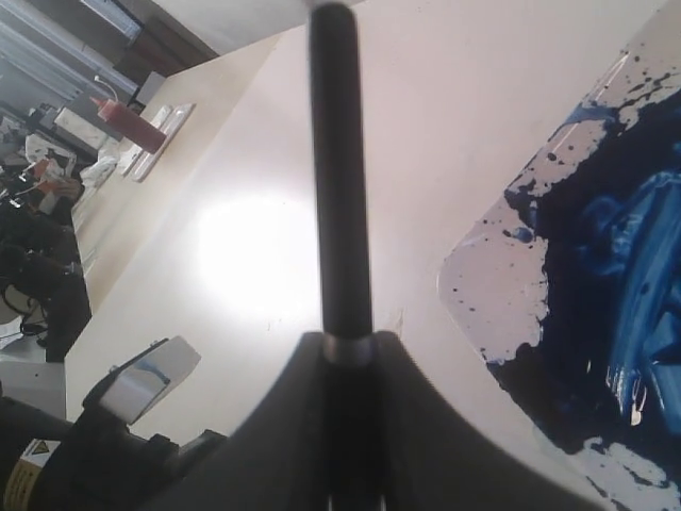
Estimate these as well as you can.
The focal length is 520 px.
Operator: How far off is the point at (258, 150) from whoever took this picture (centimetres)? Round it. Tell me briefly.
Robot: 83cm, roughly.
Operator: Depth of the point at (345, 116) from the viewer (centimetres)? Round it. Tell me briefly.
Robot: 9cm.
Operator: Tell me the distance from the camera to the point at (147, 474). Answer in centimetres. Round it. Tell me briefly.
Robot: 31cm or so.
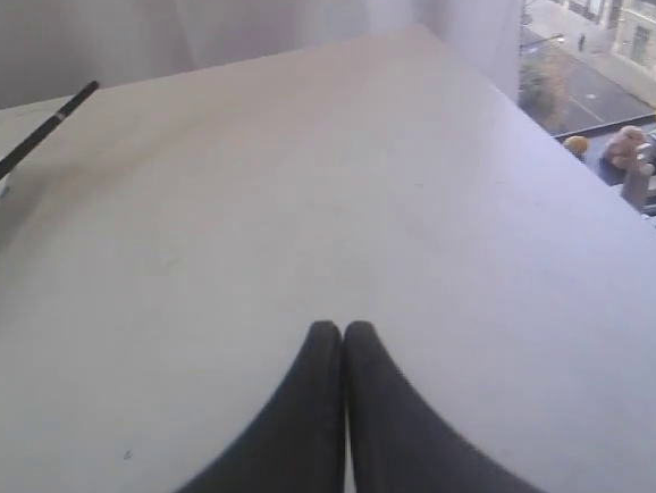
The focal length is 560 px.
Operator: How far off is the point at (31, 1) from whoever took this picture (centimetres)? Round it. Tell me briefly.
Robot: 68cm, roughly.
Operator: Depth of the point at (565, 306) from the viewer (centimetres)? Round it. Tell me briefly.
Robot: 32cm.
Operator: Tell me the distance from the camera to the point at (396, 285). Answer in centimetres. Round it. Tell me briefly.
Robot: 35cm or so.
